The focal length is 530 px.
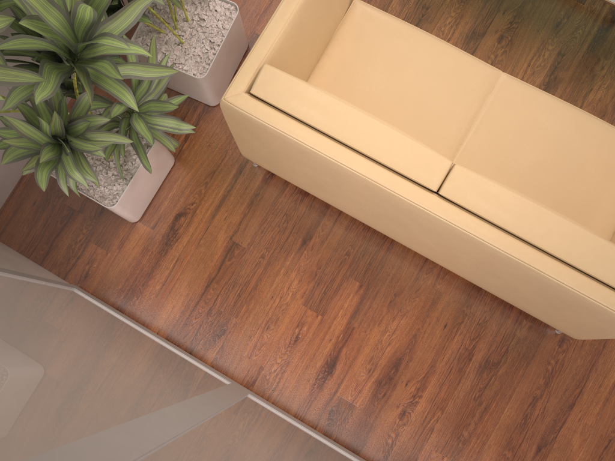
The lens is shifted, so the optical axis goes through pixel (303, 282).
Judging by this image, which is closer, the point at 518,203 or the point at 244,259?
the point at 518,203

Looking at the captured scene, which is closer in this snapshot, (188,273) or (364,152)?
(364,152)

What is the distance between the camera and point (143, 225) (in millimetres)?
2800

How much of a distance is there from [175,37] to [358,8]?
0.90 metres

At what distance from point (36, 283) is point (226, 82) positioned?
1402 mm

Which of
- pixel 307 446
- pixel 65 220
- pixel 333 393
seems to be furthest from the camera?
pixel 65 220

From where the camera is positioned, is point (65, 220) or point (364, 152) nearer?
point (364, 152)

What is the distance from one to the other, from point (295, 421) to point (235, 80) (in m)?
1.53

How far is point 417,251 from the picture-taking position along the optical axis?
8.20ft

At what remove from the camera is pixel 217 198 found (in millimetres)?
2797

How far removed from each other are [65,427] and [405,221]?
4.97 ft

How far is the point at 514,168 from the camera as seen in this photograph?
90.9 inches

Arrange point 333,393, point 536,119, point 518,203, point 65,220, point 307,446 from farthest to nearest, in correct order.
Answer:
1. point 65,220
2. point 333,393
3. point 536,119
4. point 307,446
5. point 518,203

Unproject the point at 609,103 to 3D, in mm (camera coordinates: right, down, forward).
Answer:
(1587, -925, 2745)

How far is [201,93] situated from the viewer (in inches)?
107

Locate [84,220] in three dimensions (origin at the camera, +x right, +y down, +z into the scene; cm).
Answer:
(-116, -33, 282)

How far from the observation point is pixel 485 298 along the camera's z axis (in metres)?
2.66

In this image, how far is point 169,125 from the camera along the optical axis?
2.30 m

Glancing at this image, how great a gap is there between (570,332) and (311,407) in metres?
1.25

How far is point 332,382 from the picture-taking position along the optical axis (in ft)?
8.70

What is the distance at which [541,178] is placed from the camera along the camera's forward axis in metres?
2.29

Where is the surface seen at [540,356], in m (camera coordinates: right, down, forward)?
(1.17, 0.37, 2.61)

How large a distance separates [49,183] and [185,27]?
1.10 meters
